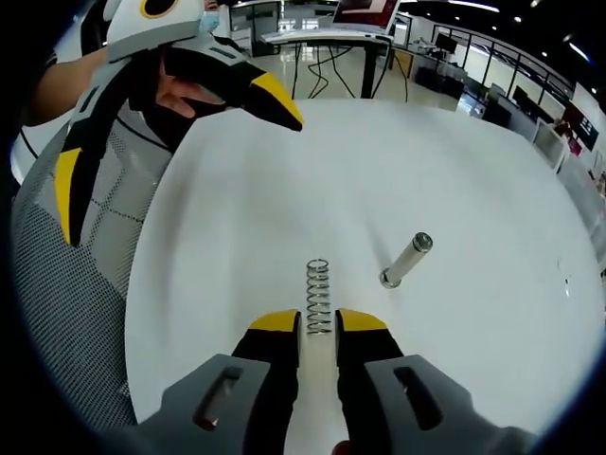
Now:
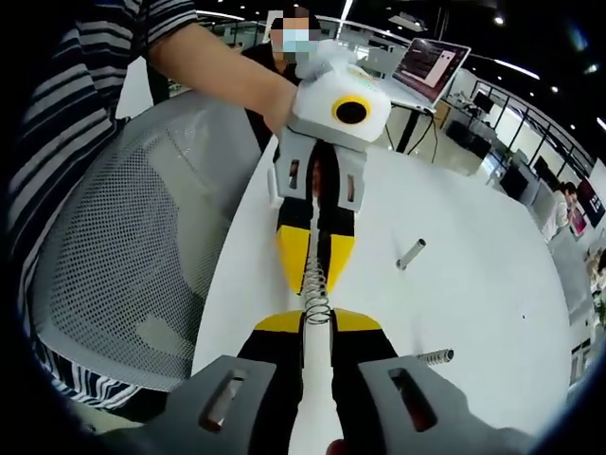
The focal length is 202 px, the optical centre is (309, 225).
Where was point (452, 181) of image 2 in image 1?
[438, 118]
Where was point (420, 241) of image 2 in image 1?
[416, 238]
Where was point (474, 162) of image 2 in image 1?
[451, 103]
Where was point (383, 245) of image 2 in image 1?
[352, 246]
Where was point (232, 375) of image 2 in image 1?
on the gripper
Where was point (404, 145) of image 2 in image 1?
[368, 93]
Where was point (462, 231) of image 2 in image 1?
[473, 183]
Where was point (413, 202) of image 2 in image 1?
[392, 155]
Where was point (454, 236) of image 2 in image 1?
[466, 193]
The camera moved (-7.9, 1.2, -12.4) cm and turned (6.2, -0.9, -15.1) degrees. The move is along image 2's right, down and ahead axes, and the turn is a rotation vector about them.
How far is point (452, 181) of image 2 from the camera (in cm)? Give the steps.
Same point in image 1: (438, 118)
Lens distortion: too large to triangulate
Depth ≈ 46.5 cm
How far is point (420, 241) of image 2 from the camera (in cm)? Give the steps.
Same point in image 1: (416, 238)
Lens distortion: too large to triangulate
Depth ≈ 21.9 cm
